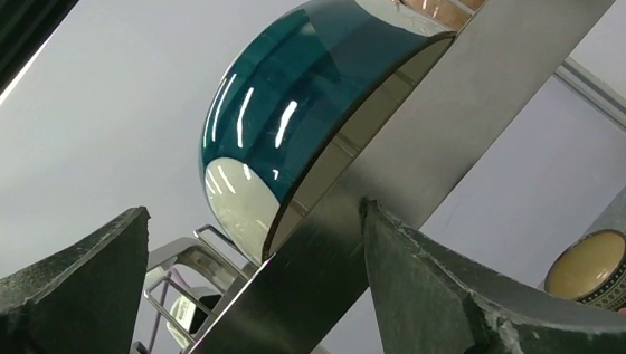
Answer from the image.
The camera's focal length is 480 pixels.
How far does the spot at pixel [230, 8] sit from the spot at pixel [503, 222] (millimeters)? Just the number.
Answer:
607
How much more remote from the camera is the spot at pixel [48, 79] than the spot at pixel [408, 280] (millimeters)? Just the number.
Answer:
749
What's the distance from my viewpoint to the spot at pixel [548, 302] (millimeters)? Just the number.
Answer:
81
What's the straight distance from the spot at pixel [595, 192] over to the spot at pixel [48, 79] (millimeters)? Just the number.
Answer:
989
